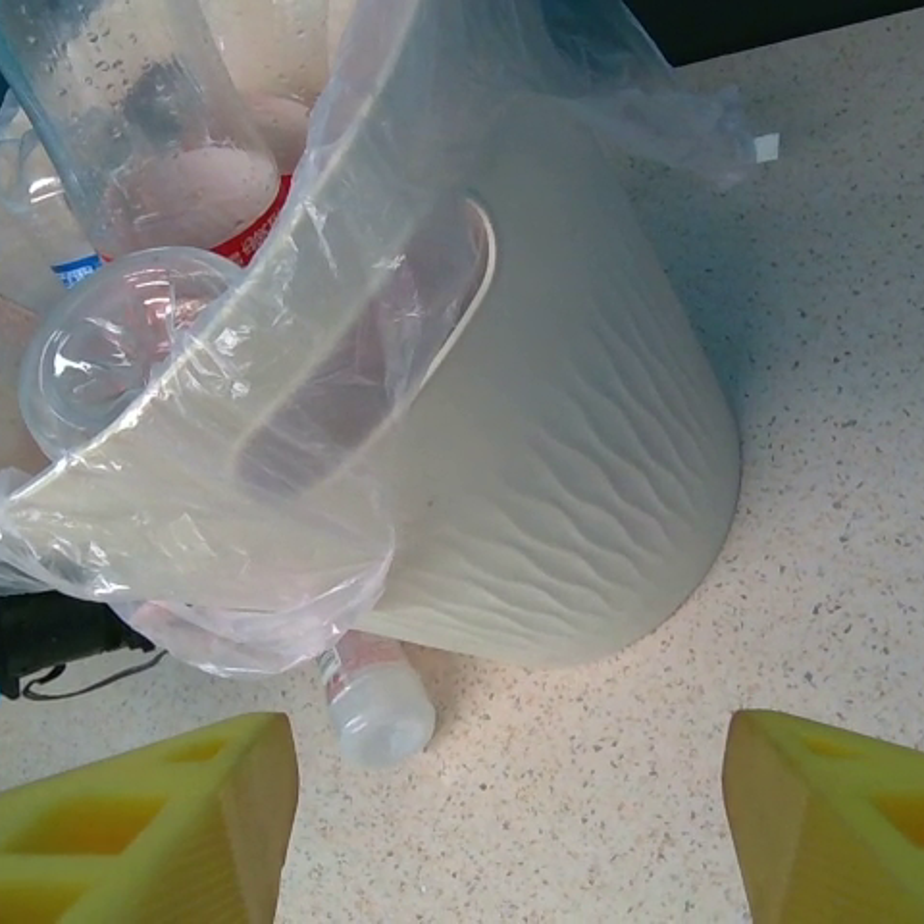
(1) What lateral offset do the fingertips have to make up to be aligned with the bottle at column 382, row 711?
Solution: 6.4 cm left.
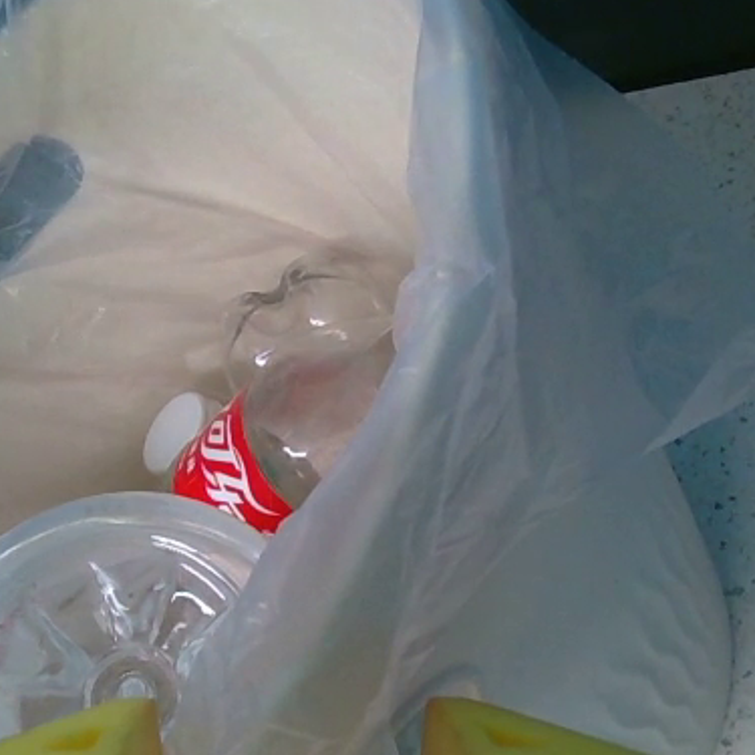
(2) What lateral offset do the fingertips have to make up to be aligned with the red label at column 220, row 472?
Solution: 1.9 cm left.
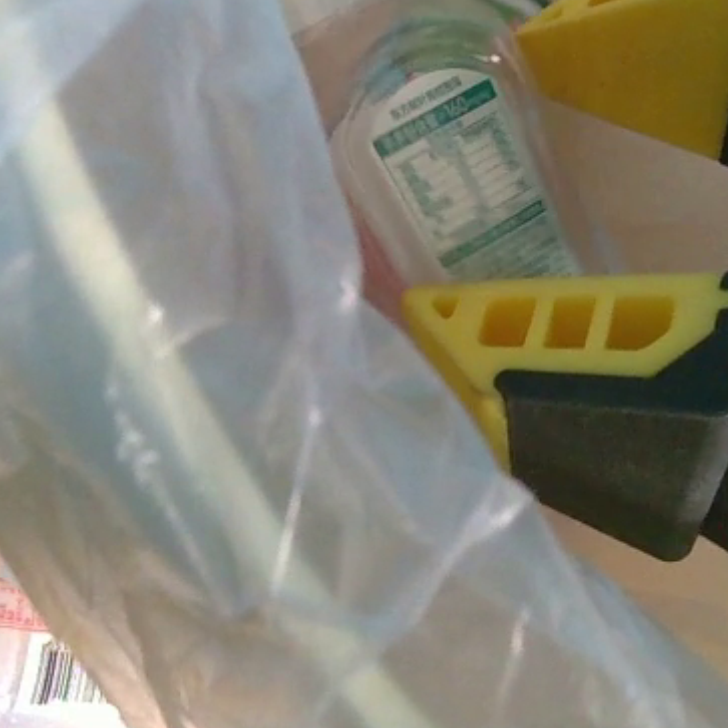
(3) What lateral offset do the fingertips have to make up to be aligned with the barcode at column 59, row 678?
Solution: 10.1 cm left.
